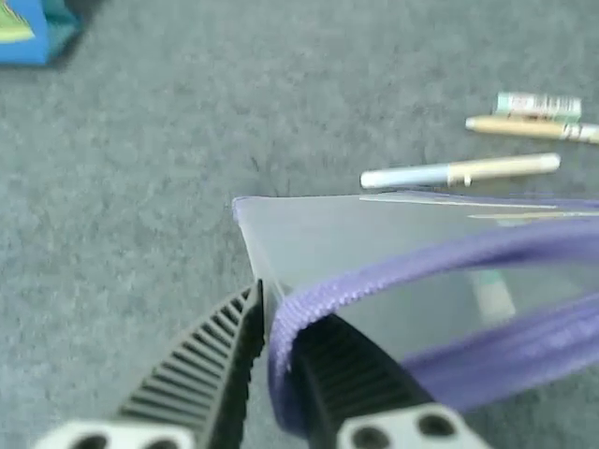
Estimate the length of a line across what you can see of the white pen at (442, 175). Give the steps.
True span ≈ 14.3 cm
Edge pixels: (361, 184), (559, 163)
Apparent span = sqrt((559 - 361)^2 + (184 - 163)^2) = 199 px
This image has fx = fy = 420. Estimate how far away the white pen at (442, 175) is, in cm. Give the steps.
Depth = focal length * true span / apparent span = 420 * 14.3 / 199 = 30.2 cm
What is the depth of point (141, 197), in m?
0.336
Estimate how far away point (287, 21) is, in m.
0.407
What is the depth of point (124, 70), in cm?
39.8
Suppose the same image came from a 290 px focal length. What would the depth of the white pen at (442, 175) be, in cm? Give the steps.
Depth = focal length * true span / apparent span = 290 * 14.3 / 199 = 20.8 cm
